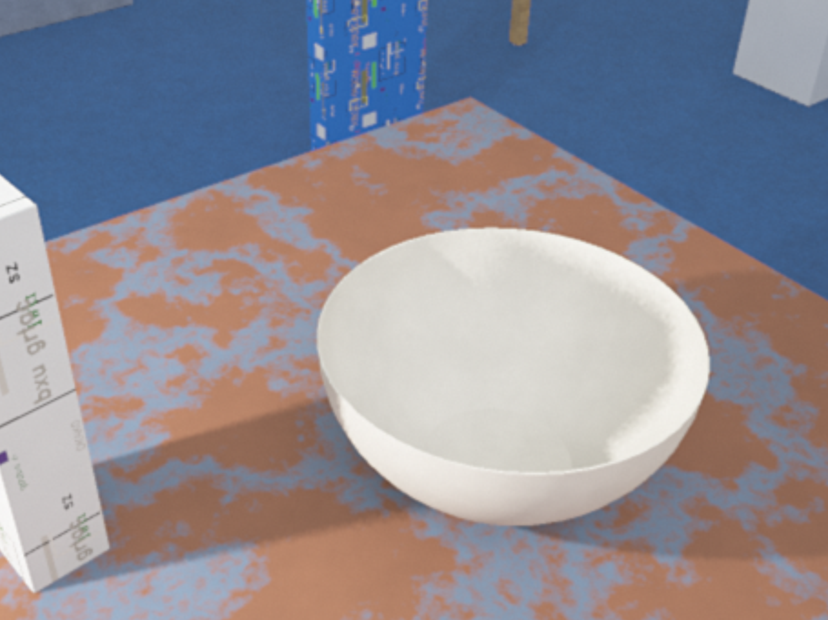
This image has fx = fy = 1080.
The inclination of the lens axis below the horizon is 37 deg.
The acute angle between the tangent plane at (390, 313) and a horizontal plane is 64 deg.
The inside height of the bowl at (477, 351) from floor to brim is 10.9 centimetres.
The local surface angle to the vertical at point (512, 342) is 41 deg.
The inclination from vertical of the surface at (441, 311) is 31 deg.
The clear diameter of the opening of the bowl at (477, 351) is 23.7 centimetres.
